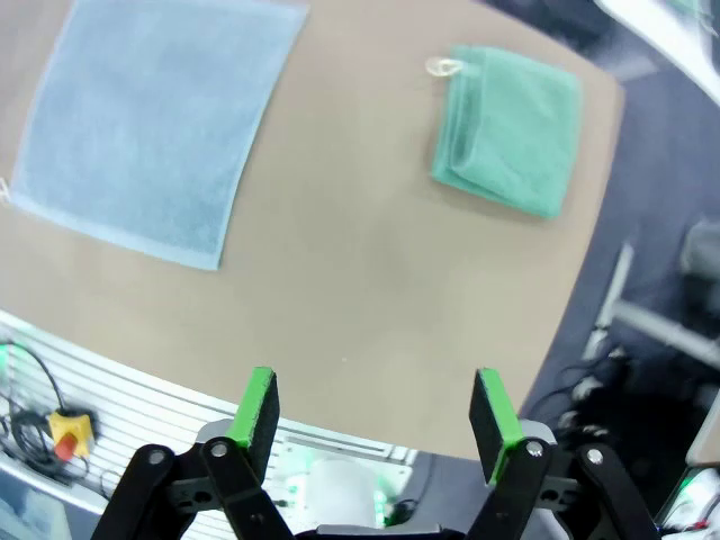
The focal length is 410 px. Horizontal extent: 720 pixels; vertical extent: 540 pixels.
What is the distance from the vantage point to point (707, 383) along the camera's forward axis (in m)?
1.27

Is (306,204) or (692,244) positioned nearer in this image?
(306,204)

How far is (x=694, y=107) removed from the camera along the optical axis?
140.5 cm

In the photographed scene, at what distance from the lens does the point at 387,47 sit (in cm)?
43.4

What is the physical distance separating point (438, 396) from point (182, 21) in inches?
23.21

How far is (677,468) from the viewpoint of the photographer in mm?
925

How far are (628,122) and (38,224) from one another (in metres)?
1.94

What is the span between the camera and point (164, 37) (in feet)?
1.31

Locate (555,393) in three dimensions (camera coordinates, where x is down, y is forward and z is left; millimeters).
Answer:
(496, 1590, -841)

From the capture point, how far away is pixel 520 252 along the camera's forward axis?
499mm

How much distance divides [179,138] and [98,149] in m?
0.12

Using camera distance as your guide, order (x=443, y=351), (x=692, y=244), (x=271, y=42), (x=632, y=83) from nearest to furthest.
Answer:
(x=271, y=42) → (x=443, y=351) → (x=632, y=83) → (x=692, y=244)

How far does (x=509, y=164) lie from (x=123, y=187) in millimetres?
462

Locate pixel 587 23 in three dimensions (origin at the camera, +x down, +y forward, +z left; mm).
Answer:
(-744, 886, -657)

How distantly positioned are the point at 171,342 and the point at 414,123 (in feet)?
1.32

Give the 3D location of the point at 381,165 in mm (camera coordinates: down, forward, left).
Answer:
(-131, 461, -24)

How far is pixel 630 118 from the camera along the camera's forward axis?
1.39m

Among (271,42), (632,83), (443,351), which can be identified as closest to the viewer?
(271,42)

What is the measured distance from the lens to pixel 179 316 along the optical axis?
46.9cm

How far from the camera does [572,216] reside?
498 millimetres

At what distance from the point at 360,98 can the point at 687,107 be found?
6.457 ft

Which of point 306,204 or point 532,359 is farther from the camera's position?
point 532,359
